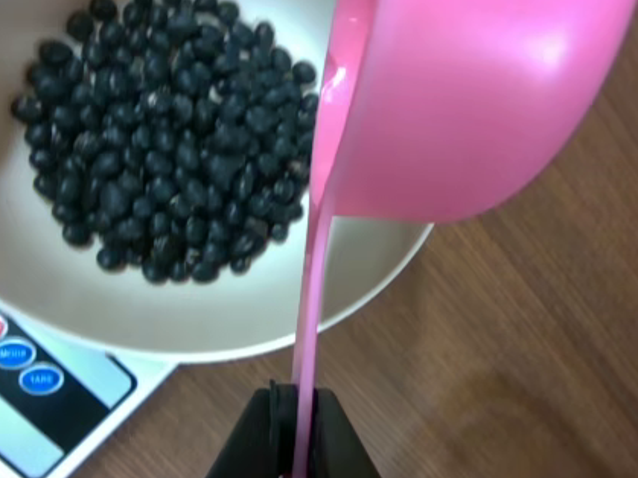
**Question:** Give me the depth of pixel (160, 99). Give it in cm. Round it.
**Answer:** 18

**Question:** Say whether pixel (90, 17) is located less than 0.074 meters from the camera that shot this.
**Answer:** no

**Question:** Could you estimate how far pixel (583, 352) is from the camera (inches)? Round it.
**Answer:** 12

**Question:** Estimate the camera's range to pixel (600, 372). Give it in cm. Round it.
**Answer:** 31

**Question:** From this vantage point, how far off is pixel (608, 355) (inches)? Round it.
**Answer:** 12

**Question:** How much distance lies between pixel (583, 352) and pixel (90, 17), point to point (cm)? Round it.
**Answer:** 31

